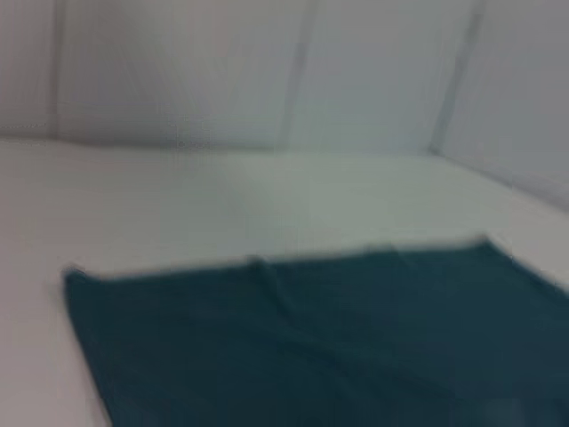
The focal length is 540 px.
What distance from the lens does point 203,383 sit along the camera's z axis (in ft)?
1.184

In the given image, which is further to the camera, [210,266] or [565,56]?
[565,56]

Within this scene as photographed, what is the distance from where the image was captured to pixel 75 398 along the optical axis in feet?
1.096

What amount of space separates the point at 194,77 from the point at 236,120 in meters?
0.108

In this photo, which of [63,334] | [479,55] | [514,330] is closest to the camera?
[63,334]

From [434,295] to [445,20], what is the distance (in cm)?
72.7

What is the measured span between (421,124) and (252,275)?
76.6 cm

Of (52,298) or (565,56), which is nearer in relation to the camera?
(52,298)

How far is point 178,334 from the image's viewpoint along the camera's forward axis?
0.405m

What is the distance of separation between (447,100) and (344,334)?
2.745 ft

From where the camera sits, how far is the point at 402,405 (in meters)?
0.372

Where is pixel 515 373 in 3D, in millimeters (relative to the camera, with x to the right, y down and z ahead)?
(183, 121, 425)

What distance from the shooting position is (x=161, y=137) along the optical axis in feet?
2.883

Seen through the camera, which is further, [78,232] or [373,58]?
[373,58]

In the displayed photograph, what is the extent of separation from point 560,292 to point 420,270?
14.7cm

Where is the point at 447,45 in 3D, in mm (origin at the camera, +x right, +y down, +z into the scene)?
(336, -342, 1090)

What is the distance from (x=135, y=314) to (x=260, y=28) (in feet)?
1.993

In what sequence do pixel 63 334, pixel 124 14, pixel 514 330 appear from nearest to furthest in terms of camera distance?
pixel 63 334 → pixel 514 330 → pixel 124 14

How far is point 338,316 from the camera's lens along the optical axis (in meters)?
0.462

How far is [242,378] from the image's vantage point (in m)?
0.372

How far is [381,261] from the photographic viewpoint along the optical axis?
22.62 inches

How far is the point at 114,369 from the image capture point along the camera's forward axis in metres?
0.361

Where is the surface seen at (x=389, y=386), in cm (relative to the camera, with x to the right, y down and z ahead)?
(7.9, 12.1, 38.8)
